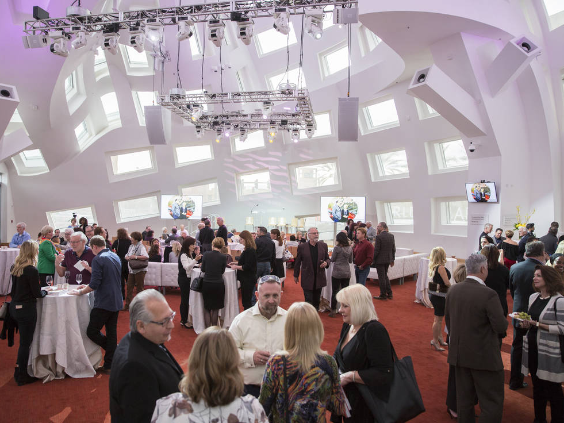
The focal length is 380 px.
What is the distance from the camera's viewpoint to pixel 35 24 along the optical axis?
6.76 m

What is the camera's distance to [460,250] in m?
11.9

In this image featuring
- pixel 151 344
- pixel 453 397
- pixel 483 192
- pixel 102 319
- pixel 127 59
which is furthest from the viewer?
pixel 127 59

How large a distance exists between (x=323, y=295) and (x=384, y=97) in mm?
8792

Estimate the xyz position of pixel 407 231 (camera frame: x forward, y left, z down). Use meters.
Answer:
(13.85, -4.57, 0.74)

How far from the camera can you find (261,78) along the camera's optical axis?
49.8 ft

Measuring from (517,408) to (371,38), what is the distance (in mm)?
12264

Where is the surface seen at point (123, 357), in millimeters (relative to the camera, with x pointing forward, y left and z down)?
(1505, 634, 586)

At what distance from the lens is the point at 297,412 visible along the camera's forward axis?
1.71 m

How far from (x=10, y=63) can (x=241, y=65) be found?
26.3 ft

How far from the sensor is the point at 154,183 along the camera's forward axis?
15727 millimetres

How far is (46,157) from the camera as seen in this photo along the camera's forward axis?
13.6m

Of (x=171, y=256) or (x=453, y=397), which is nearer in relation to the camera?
(x=453, y=397)

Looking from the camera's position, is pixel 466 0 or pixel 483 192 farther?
pixel 483 192

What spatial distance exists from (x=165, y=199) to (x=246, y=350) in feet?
43.4

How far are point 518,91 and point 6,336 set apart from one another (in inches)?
446

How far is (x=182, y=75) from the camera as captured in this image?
14615 millimetres

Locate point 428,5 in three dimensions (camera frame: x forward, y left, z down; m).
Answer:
(7.43, -2.85, -4.02)

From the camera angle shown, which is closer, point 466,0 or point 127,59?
point 466,0

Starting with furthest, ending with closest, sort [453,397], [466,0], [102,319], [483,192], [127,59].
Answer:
1. [127,59]
2. [483,192]
3. [466,0]
4. [102,319]
5. [453,397]

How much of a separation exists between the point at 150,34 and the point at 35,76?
5461 mm

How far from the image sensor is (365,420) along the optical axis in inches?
83.2

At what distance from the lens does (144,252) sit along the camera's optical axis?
594cm
